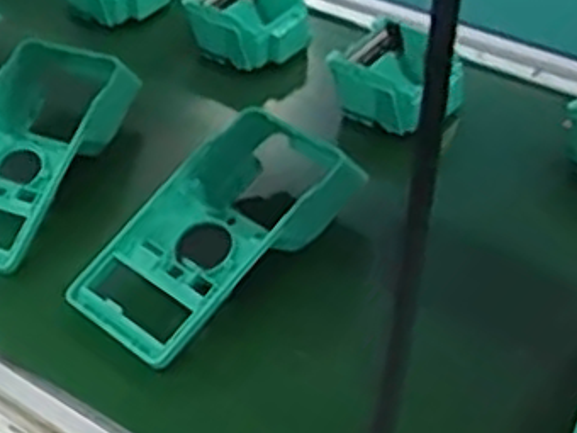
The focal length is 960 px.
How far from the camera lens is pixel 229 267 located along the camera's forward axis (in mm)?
551

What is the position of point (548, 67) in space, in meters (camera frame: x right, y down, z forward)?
(0.189, -0.108, 0.735)

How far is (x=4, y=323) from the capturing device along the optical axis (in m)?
0.563

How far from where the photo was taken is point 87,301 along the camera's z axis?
54.9cm

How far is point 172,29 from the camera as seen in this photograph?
2.618ft

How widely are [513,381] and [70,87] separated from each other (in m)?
0.372

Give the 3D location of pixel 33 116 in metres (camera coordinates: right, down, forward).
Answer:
(-0.181, -0.071, 0.672)

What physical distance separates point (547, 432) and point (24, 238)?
12.60 inches

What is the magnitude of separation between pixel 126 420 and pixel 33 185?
0.570 ft

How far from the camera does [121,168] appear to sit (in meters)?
0.652

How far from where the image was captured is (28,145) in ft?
2.102

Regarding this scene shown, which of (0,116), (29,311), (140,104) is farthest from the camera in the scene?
(140,104)

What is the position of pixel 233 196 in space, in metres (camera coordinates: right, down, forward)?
(-0.036, -0.013, 0.627)

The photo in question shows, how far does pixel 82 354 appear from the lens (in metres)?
0.551

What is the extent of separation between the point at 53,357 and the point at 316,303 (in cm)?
15.9

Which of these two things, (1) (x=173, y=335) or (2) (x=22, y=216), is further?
(2) (x=22, y=216)

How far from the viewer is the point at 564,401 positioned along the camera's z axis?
18.85 inches

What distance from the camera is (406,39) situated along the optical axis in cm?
71.5

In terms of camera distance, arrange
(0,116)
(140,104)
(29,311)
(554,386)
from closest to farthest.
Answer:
1. (554,386)
2. (29,311)
3. (0,116)
4. (140,104)

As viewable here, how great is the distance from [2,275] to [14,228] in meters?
0.032

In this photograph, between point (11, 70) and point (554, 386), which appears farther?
point (11, 70)

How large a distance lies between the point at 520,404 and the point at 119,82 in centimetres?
33.1
